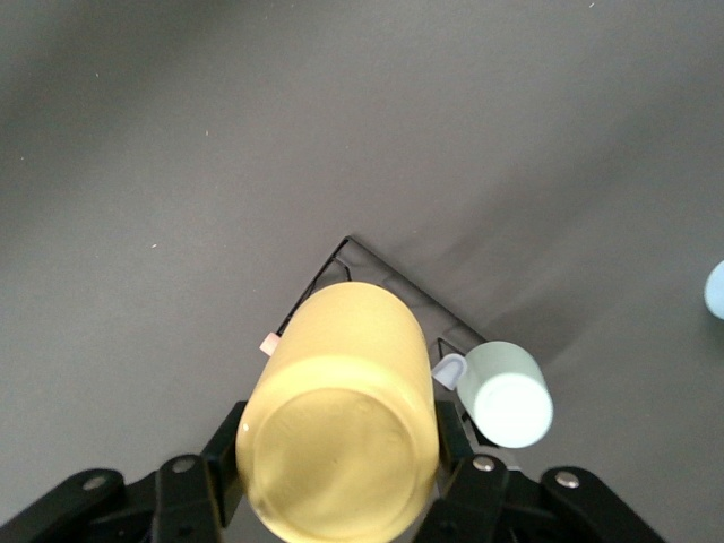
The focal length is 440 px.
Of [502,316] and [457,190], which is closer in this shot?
[457,190]

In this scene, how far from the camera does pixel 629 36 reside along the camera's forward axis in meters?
0.406

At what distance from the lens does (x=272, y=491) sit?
5.07 inches

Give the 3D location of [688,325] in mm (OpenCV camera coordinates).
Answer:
(350, 56, 469)

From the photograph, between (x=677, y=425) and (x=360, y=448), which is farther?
(x=677, y=425)

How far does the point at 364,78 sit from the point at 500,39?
131mm

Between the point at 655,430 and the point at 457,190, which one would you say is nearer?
the point at 457,190

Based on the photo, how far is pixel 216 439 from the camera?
0.426 ft

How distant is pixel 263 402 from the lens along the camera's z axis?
0.127 meters

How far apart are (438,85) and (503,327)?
255 millimetres

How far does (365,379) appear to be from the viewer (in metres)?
0.124

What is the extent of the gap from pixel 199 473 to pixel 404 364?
0.213ft

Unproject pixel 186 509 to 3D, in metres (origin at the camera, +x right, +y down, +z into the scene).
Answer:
(-0.038, 0.050, 0.092)

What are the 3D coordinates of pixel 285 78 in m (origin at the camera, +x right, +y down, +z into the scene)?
(-0.075, -0.184, 0.411)

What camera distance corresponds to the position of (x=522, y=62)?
41.0cm

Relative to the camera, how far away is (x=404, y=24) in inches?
15.81

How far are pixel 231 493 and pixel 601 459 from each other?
1.675ft

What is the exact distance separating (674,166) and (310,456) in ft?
1.554

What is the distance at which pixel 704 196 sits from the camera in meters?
0.439

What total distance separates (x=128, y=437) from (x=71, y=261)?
0.206 meters

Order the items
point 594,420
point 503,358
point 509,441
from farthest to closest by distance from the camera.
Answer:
1. point 594,420
2. point 503,358
3. point 509,441

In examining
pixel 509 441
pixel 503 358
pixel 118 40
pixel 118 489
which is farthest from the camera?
pixel 118 40

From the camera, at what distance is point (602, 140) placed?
42.6 centimetres
